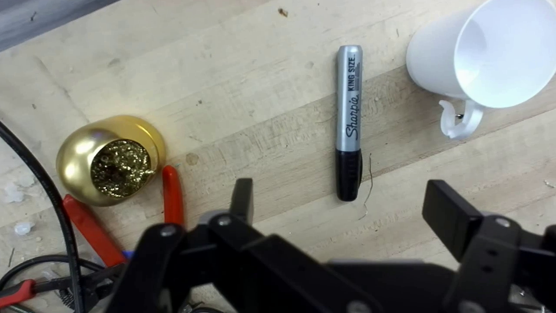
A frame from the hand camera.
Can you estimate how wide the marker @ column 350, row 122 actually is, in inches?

Approx. 0.8 in.

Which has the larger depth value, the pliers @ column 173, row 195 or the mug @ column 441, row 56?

The pliers.

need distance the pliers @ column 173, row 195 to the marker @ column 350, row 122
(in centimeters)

Approx. 17.4 cm.

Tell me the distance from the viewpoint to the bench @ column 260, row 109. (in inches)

Approx. 11.5 in.

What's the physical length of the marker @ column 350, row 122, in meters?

Approx. 0.139 m.

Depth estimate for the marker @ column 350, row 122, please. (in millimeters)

Approx. 278 mm.

